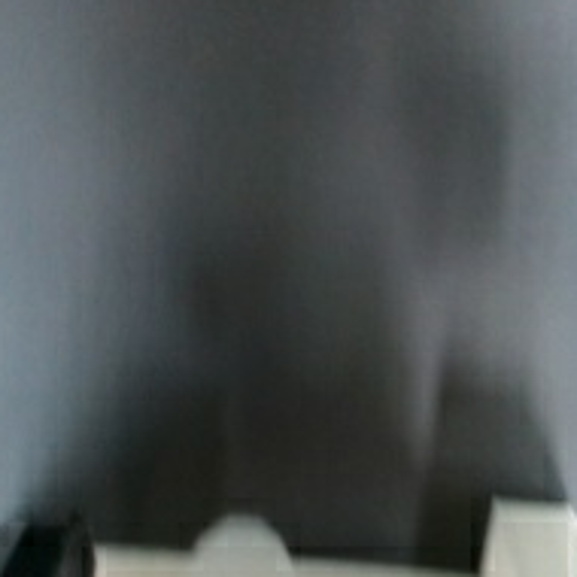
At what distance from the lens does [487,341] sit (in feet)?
0.347

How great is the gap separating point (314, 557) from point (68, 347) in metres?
0.064

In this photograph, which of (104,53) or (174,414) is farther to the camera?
(174,414)

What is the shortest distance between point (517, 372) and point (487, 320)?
1.1 cm

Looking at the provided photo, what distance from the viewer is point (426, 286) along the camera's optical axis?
102 mm

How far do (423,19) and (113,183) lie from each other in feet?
0.203

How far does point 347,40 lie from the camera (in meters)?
0.089

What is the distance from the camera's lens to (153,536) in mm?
119

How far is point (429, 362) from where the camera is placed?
4.21 inches

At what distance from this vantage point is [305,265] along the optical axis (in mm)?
101

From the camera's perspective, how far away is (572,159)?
0.095 m

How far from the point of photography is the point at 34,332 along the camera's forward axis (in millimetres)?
104

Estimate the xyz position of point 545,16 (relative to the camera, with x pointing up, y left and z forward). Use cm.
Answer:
(2.8, -4.8, 8.8)

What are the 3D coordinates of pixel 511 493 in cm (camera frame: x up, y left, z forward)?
(-2.9, -5.5, 11.7)

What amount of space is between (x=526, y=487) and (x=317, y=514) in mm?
52

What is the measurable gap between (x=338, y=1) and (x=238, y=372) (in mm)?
49

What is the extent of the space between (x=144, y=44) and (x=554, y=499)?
11.1cm

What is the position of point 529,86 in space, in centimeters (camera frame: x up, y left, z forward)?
(2.2, -4.7, 9.2)

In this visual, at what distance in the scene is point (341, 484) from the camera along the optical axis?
11.6 cm
